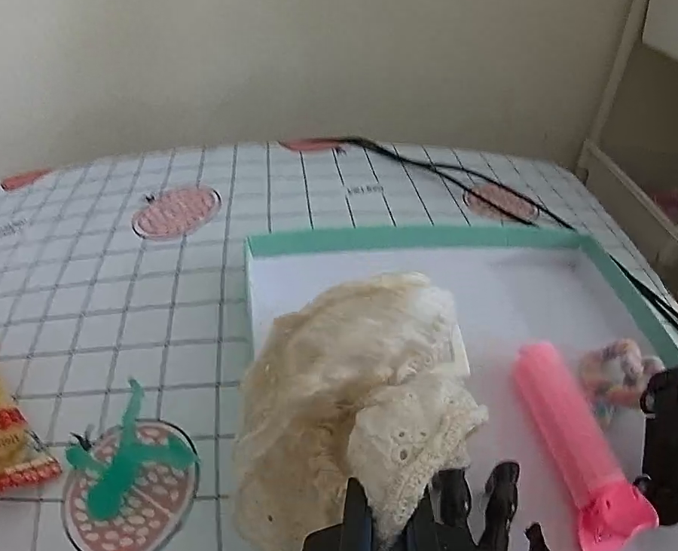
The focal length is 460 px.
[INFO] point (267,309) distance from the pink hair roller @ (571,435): 165 millimeters
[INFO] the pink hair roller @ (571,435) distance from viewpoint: 172 millimeters
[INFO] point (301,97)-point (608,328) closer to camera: point (608,328)
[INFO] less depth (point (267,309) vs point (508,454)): point (508,454)
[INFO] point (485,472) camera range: 181 millimeters
